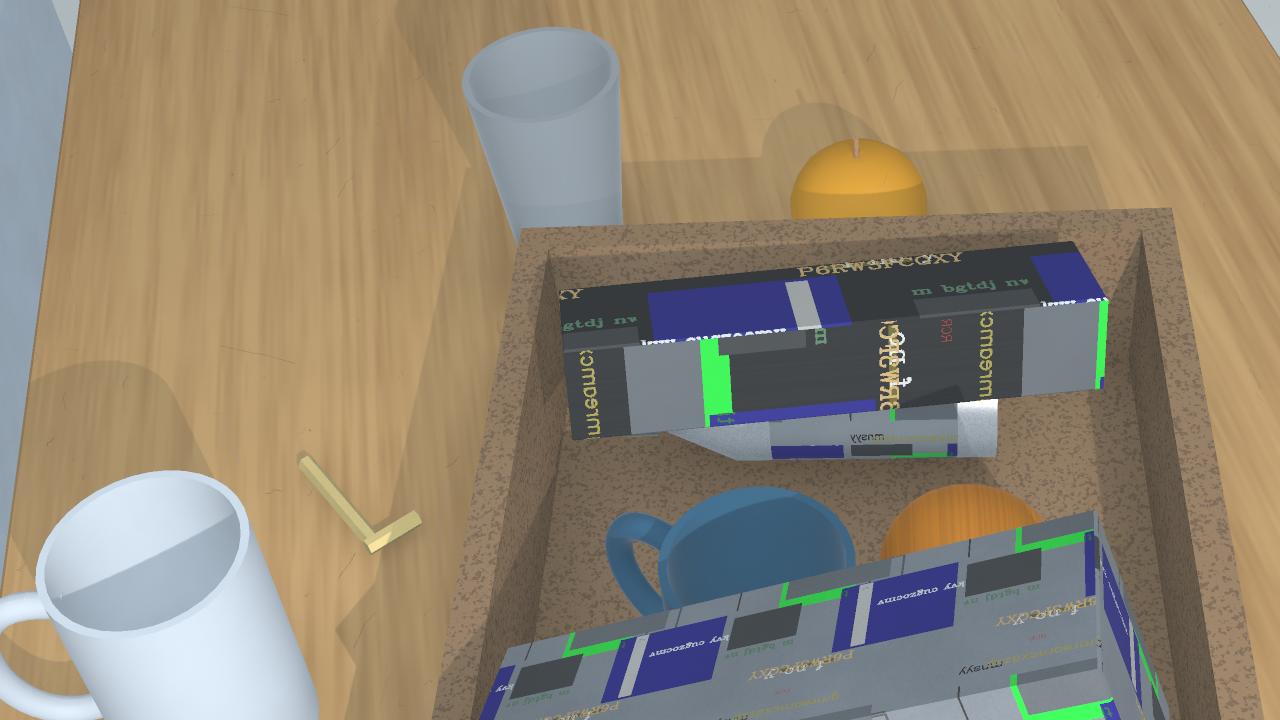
The point at (283, 393) vs the point at (591, 407): how much deeper into the scene is the first (centimetres)?
Answer: 14.7
Work out how far the box at pixel (832, 339) is from the camera's viewpoint. Give it in centimetres.
Answer: 68.0
what is distance of the hex key at pixel (353, 514) to the camera
Give it in centimetres.
Answer: 77.2
The cup at pixel (556, 149) or the point at (867, 83), farther from camera?
Answer: point at (867, 83)
